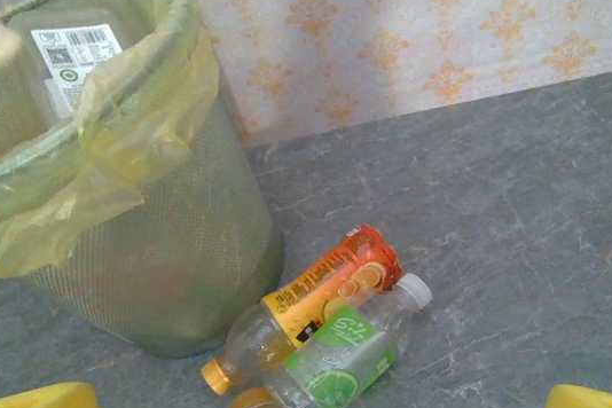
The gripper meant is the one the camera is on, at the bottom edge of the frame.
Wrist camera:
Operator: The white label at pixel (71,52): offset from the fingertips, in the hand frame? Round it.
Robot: Left: 20 centimeters, up: 5 centimeters, forward: 32 centimeters.
